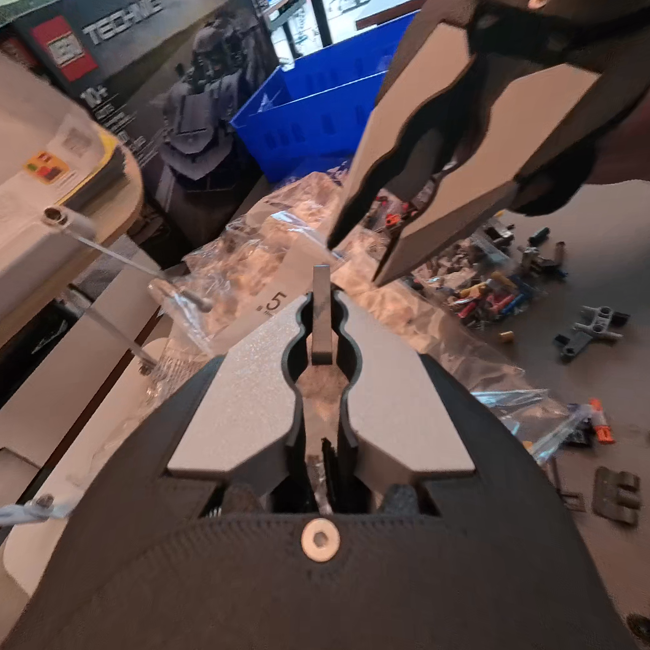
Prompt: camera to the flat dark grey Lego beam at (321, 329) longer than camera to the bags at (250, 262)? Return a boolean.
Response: False

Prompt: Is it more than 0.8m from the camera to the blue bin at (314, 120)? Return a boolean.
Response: False

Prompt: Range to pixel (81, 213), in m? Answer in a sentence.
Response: Measured from the camera, pixel (81, 213) is 0.187m away.

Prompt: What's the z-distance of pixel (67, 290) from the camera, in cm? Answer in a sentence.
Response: Pixel (67, 290) is at a depth of 21.9cm.

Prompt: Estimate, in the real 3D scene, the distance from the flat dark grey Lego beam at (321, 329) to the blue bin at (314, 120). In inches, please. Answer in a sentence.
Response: The 3D distance between the flat dark grey Lego beam at (321, 329) and the blue bin at (314, 120) comes to 15.6in.

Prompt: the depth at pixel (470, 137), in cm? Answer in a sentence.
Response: From where the picture was taken, pixel (470, 137) is about 15.6cm away.

